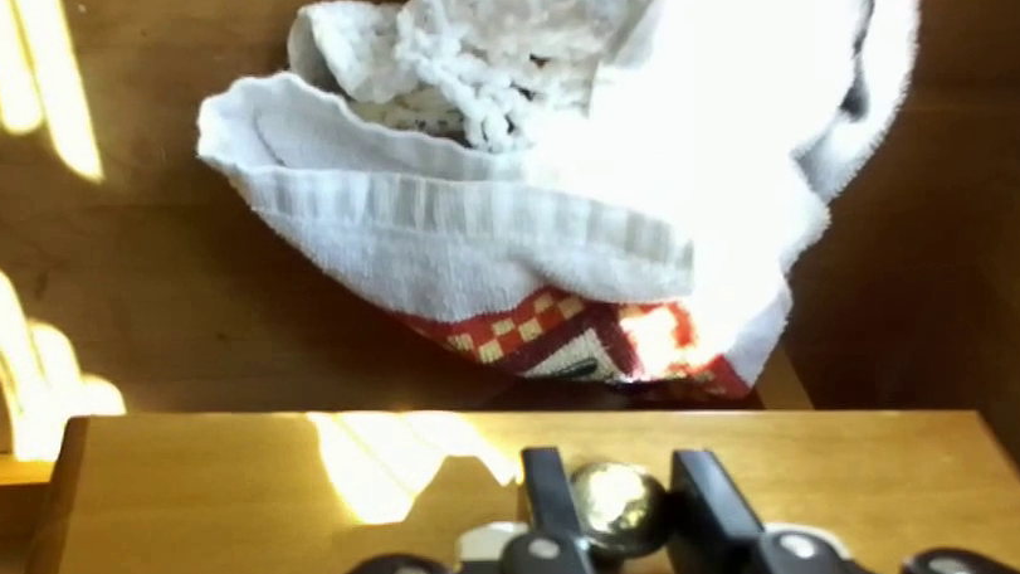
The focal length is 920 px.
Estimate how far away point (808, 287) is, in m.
0.393
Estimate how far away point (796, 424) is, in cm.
21.2
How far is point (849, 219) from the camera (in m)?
0.369
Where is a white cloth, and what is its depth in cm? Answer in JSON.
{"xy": [639, 188], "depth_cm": 25.5}
